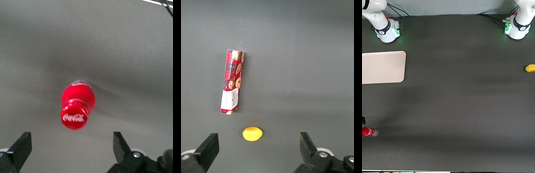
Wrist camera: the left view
Prompt: depth of the point at (49, 112)
I need it in inches. Digits only.
Response: 12.6

Prompt: Now find how far the point at (153, 135) is from the bottle at pixel (78, 104). I need it in inches. Digits only.
Response: 10.7

Prompt: Could you estimate how much farther the point at (114, 76) is from the camera than the bottle at pixel (78, 104)? I need it in inches. Digits only.
Response: 6.8

Prompt: What is the distance between the point at (43, 63) and the point at (49, 112), measured point to point? I need it in inches. Digits only.
Response: 4.5

Prompt: Looking at this photo, what's the depth of the point at (43, 63)? I need it in inches. Digits only.
Response: 12.2

Prompt: How far away does the point at (136, 96) sit from the point where this was shot? I need it in inches. Digits only.
Response: 12.7

Prompt: For the log: distance between the point at (150, 40) and the point at (114, 76)? I need it in inches. Digits only.
Response: 4.4

